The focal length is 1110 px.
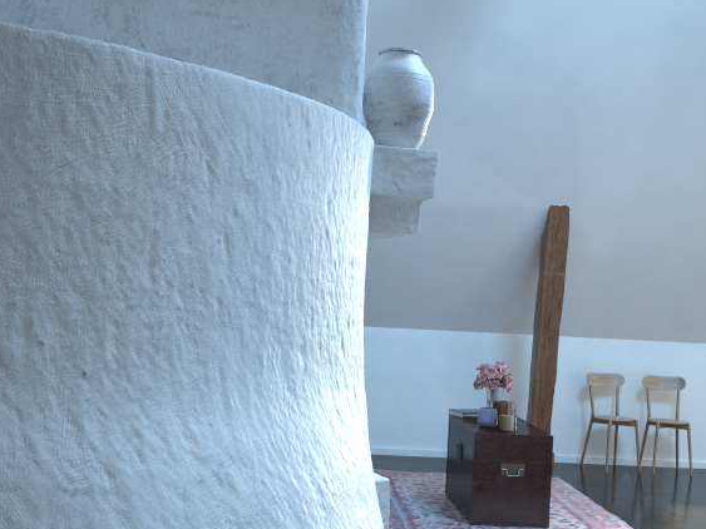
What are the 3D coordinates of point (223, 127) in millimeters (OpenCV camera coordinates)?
(-236, -251, 2035)

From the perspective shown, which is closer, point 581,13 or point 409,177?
point 409,177

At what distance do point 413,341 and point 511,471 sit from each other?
8.27ft

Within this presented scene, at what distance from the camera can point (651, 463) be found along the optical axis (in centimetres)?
841

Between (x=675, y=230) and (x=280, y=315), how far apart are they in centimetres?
606

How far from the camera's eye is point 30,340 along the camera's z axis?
5.79 ft

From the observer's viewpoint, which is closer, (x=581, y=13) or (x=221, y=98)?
(x=221, y=98)

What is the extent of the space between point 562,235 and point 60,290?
20.2 ft

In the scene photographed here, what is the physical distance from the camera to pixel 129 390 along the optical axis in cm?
187

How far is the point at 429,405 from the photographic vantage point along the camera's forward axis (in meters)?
8.32

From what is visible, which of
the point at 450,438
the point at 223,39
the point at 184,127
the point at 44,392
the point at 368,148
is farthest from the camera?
the point at 450,438

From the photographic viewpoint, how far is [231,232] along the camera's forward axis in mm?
2065

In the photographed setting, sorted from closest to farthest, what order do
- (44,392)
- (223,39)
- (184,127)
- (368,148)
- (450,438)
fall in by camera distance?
1. (44,392)
2. (184,127)
3. (368,148)
4. (223,39)
5. (450,438)

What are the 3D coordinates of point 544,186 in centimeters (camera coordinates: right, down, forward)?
(130, -53, 752)

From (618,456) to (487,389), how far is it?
2.30 meters

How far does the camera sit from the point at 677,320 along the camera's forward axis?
8.31m

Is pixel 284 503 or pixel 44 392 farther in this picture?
pixel 284 503

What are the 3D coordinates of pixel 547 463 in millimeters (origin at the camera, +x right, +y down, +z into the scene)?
(1034, 1058, 5904)

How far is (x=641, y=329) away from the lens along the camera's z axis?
836cm

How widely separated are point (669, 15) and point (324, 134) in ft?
16.3

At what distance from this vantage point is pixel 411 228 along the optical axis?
3.13m

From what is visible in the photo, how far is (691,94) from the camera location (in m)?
7.08

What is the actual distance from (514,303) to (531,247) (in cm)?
53
